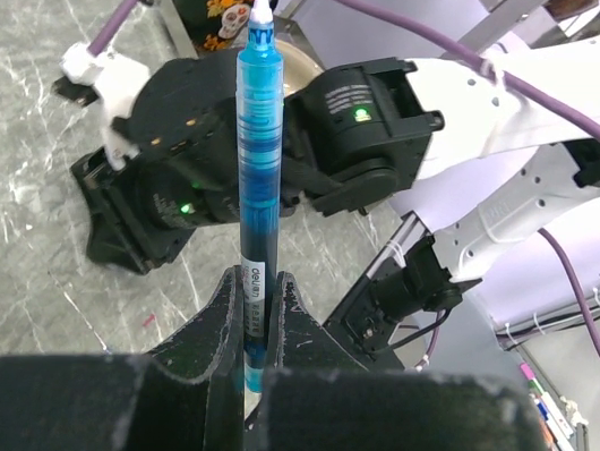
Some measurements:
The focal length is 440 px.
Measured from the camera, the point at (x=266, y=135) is 9.3 cm away.
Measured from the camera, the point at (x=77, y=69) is 26.9 cm away.
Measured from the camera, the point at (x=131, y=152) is 30.7 cm away.
